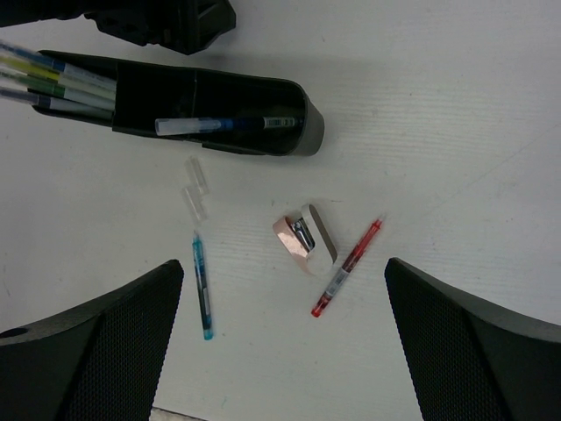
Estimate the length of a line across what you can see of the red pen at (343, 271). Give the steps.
Real span: about 12.0 cm
Edge pixels: (313, 316), (382, 216)
Span in the image = sqrt((382 - 313)^2 + (316 - 216)^2) = 121 px
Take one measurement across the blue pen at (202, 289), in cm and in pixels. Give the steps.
Real span: about 12.3 cm
Edge pixels: (195, 231), (208, 339)
Span in the image = sqrt((208 - 195)^2 + (339 - 231)^2) = 109 px
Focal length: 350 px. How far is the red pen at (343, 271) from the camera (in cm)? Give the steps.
Depth = focal length * real span / span in the image = 350 * 12.0 / 121 = 34.7 cm
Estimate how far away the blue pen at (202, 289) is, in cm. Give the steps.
Depth = focal length * real span / span in the image = 350 * 12.3 / 109 = 39.5 cm
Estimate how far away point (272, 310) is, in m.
0.365
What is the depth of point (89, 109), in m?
0.305
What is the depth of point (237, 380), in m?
0.389
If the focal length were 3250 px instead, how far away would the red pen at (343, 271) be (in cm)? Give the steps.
Depth = focal length * real span / span in the image = 3250 * 12.0 / 121 = 322.3 cm
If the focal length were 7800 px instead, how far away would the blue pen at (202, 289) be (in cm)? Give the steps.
Depth = focal length * real span / span in the image = 7800 * 12.3 / 109 = 880.2 cm
